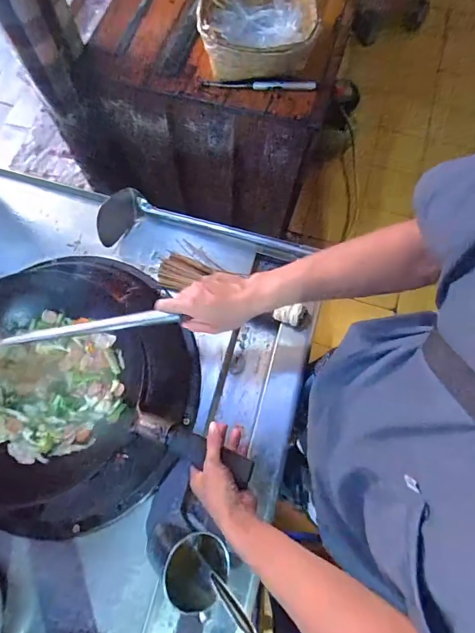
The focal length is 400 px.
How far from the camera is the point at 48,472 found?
0.655 meters

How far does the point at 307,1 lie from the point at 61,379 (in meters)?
0.879

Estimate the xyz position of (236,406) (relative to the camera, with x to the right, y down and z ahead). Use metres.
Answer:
(-0.005, 0.164, 0.800)

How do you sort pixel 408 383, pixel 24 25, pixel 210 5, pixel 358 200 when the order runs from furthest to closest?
pixel 358 200 > pixel 210 5 > pixel 24 25 > pixel 408 383

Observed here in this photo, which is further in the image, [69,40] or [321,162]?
[321,162]

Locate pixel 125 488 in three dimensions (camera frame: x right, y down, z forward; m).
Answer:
(-0.190, 0.279, 0.703)

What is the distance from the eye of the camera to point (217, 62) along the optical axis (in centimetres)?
70.9

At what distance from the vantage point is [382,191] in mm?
1681

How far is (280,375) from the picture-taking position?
866 millimetres

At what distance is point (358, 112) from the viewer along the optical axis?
4.859 feet

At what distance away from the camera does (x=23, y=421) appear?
694 mm

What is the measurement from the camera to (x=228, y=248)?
822 mm

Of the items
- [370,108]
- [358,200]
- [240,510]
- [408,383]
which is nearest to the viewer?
[408,383]

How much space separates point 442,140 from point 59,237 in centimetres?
161.2

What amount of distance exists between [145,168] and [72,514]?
0.835 meters

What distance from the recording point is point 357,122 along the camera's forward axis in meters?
1.511

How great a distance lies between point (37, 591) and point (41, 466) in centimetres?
20.7

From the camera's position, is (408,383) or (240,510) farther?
(240,510)

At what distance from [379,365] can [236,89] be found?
628 millimetres

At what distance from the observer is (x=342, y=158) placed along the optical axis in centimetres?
159.0

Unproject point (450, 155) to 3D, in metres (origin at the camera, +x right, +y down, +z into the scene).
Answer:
(0.920, -0.713, 1.708)

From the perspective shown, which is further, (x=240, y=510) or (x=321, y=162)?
(x=321, y=162)

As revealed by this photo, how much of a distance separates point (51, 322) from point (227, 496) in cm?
43.6
